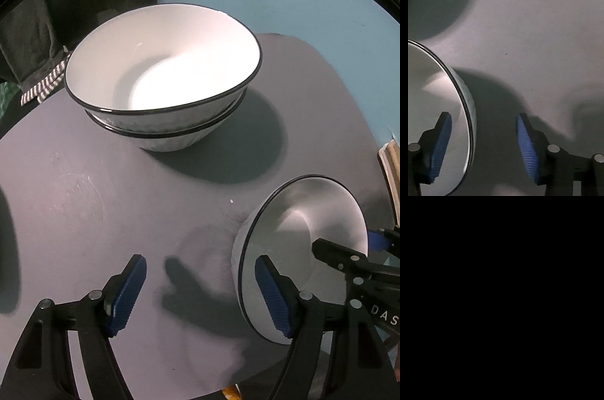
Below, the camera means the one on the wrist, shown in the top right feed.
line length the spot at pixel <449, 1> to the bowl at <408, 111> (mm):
137
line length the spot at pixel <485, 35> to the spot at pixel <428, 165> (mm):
135
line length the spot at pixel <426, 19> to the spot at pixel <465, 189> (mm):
217
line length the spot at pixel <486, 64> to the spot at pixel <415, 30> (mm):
98
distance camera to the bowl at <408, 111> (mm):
164
